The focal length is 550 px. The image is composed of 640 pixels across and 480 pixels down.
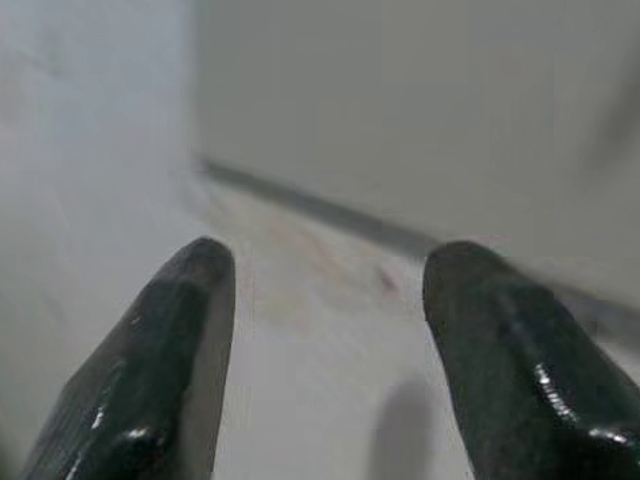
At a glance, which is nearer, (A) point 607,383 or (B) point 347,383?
(A) point 607,383

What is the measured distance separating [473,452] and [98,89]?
0.852 ft

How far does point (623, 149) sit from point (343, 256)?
8.4 cm

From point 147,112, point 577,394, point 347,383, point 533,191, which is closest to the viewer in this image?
point 577,394

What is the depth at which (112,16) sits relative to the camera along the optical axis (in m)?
0.24

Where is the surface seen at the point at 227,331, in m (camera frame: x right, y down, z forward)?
(-0.016, 0.016, 0.094)

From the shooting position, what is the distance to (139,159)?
10.12 inches

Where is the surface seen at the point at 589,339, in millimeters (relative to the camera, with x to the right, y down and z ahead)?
(33, 12, 69)

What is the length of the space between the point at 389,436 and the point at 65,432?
0.436 feet

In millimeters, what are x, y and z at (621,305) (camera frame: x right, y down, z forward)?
(63, 14, 118)

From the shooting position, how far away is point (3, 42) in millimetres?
377

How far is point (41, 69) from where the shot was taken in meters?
0.33

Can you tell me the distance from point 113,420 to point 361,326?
12.0 centimetres

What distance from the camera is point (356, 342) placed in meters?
0.17

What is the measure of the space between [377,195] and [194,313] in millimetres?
91

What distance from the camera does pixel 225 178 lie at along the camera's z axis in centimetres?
20.7

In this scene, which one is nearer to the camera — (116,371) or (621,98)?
(116,371)

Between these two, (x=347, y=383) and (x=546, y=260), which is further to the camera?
(x=347, y=383)

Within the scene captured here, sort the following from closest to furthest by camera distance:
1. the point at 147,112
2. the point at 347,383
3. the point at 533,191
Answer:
the point at 533,191
the point at 347,383
the point at 147,112

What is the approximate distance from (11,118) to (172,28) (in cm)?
26.9

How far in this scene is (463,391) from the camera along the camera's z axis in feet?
0.28

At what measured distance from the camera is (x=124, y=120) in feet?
0.85

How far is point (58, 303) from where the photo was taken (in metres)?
0.43
